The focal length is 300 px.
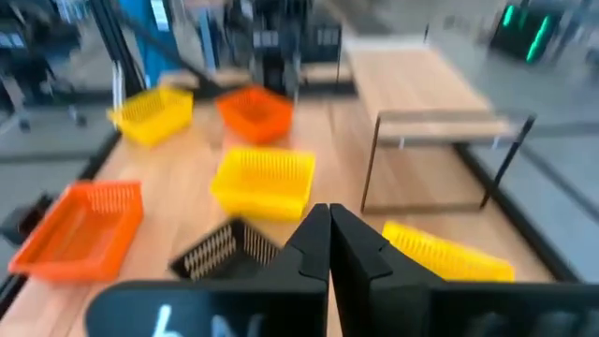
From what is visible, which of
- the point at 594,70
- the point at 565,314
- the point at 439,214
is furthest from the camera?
the point at 594,70

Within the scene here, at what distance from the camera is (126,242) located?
438mm

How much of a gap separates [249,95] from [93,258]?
0.456 metres

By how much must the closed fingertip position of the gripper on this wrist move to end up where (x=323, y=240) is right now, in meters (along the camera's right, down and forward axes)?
(-0.004, 0.000, -0.034)

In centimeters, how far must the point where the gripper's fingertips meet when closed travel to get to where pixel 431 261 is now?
35.1

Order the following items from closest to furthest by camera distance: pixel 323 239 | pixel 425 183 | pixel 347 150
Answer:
pixel 323 239 < pixel 425 183 < pixel 347 150

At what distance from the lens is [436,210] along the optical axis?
0.501 meters

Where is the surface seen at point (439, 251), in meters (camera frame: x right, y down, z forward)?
(0.183, 0.109, 0.389)

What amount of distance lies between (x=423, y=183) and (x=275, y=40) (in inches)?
18.14

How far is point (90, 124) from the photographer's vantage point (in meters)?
2.148

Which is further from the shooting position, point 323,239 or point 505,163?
point 505,163

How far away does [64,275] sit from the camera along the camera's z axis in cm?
38.6

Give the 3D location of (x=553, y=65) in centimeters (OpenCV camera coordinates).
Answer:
(279.3, -111.5, 325.8)

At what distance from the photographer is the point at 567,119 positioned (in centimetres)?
240.5

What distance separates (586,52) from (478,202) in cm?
434.1

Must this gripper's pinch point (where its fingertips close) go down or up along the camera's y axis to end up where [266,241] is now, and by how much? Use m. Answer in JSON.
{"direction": "down", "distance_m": 0.082}

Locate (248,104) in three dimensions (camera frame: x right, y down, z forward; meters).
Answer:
(-0.119, -0.151, 0.725)

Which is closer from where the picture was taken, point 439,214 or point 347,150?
point 439,214

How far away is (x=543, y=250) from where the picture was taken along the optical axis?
42.6 centimetres

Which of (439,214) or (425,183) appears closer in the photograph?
(439,214)

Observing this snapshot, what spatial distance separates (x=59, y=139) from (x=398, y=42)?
2338 mm

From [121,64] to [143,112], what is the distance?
13.4 centimetres

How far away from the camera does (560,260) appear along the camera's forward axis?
0.412 m

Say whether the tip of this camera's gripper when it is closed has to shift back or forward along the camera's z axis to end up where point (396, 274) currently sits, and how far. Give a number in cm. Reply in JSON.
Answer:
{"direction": "back", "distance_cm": 5.0}

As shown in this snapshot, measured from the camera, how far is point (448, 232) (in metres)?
0.465

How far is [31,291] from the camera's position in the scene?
0.397 meters

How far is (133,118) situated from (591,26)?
4437mm
